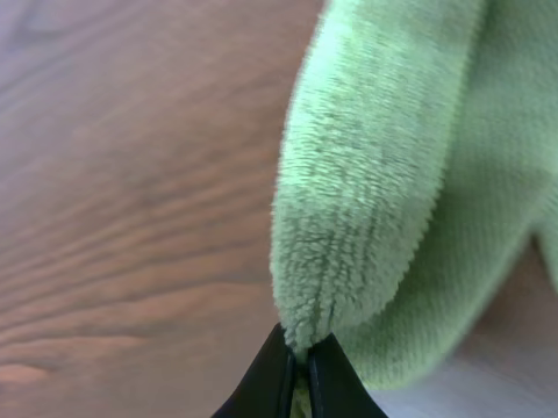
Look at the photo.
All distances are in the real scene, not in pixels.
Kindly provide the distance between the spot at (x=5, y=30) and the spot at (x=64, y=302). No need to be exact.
Approx. 24 cm

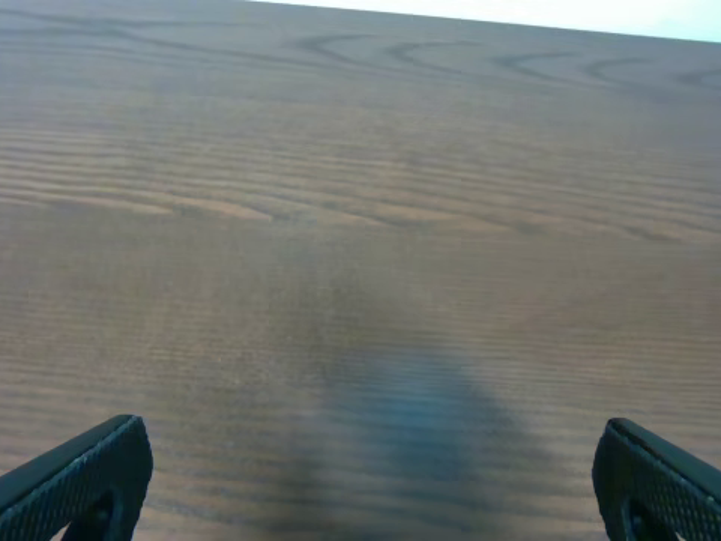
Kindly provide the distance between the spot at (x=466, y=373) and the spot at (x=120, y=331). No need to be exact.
Approx. 18 cm

